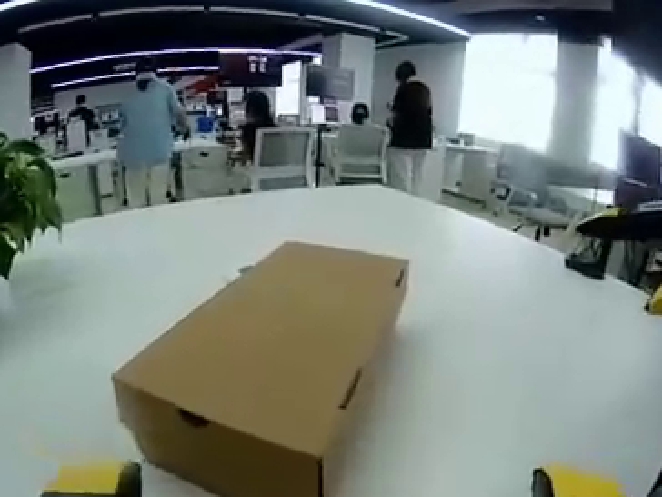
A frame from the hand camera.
the spot at (200, 388) range from camera	0.2 m.
the big round white table near (466, 312) z-depth	0.5 m.
d_depth(the spot at (275, 24), the spot at (240, 66))	2.5 m.
the spot at (599, 111) depth	3.3 m.
